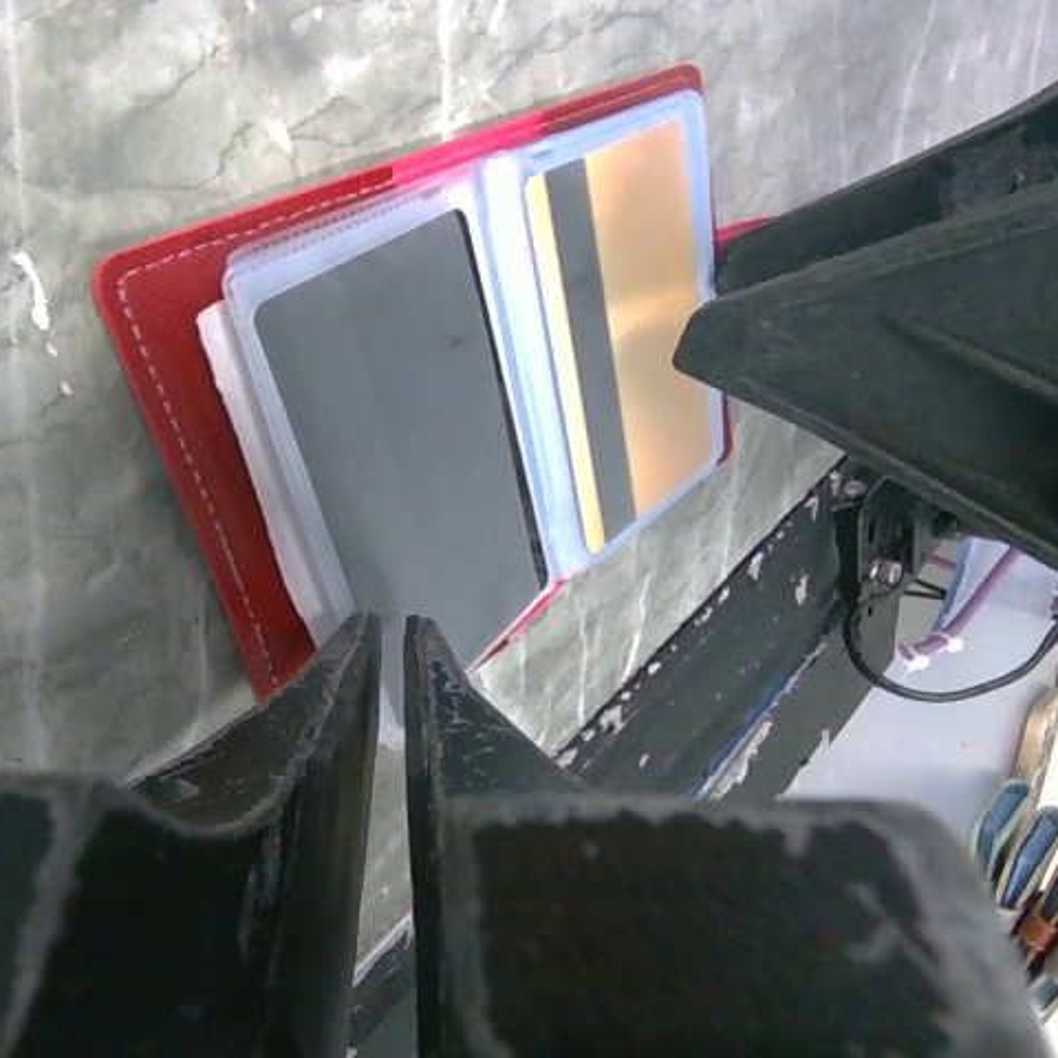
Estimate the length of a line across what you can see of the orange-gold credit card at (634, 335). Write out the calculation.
Actual size ≈ 8.5 cm
Endpoints: (602, 148), (664, 502)
Size in the image = √((664 − 602)² + (502 − 148)²) = 359 px
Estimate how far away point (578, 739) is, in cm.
23.6
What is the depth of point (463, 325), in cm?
16.1
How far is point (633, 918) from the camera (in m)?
0.031
